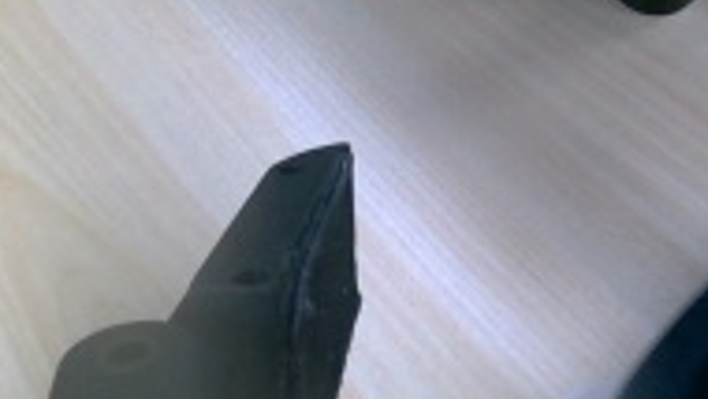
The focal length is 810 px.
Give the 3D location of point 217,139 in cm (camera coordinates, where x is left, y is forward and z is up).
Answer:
(3.6, 22.9, 1.7)

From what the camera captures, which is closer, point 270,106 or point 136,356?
point 136,356

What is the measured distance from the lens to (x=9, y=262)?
0.226m

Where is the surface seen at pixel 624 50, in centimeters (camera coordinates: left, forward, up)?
(-7.5, 21.5, 4.1)

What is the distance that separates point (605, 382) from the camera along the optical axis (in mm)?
184

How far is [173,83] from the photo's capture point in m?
0.238

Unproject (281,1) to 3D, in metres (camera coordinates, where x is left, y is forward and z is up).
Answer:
(0.021, 0.242, 0.059)

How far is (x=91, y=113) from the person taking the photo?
239 mm

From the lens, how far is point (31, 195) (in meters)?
0.232

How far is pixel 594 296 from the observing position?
0.192 m

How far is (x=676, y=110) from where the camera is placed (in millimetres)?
206

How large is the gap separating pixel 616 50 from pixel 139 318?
0.472ft

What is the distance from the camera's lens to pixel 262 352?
75 millimetres

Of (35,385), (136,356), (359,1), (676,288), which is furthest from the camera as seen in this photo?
(359,1)

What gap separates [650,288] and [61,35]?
0.184 metres

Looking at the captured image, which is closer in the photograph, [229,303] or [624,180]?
[229,303]

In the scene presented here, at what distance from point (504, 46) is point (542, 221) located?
0.053m

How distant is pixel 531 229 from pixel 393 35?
0.070 meters

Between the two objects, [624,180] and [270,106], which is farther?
[270,106]

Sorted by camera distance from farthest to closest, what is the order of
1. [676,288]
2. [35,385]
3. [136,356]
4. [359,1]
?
[359,1] → [35,385] → [676,288] → [136,356]

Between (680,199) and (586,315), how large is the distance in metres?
0.039

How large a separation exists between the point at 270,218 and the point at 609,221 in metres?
0.132

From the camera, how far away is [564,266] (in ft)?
0.643
